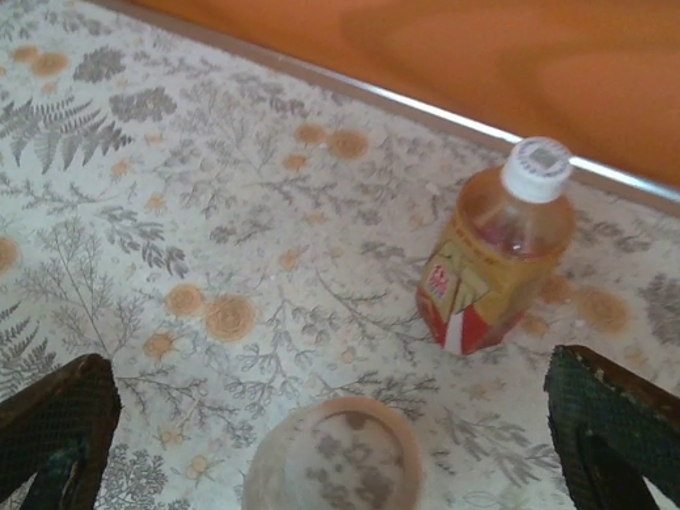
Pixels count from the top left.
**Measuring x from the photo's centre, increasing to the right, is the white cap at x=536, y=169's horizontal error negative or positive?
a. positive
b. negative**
a.

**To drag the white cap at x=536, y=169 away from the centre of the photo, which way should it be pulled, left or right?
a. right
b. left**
a.

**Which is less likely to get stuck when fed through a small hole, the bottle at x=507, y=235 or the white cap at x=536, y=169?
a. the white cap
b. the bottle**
a.

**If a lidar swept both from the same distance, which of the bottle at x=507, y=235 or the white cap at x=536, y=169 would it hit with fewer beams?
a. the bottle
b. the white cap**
b.

